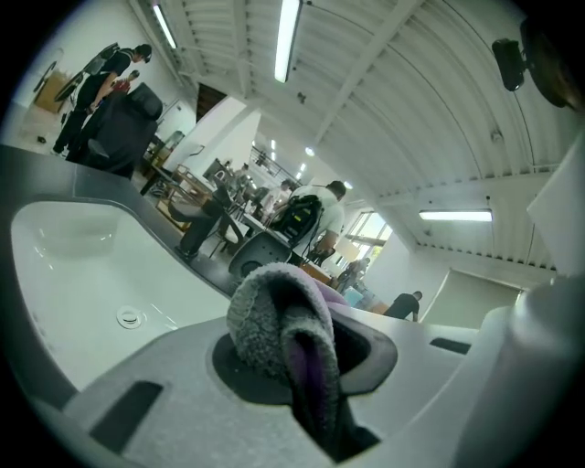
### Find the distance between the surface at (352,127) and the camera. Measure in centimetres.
181 cm

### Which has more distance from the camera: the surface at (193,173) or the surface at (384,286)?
the surface at (384,286)

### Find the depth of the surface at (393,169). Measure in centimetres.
199 cm

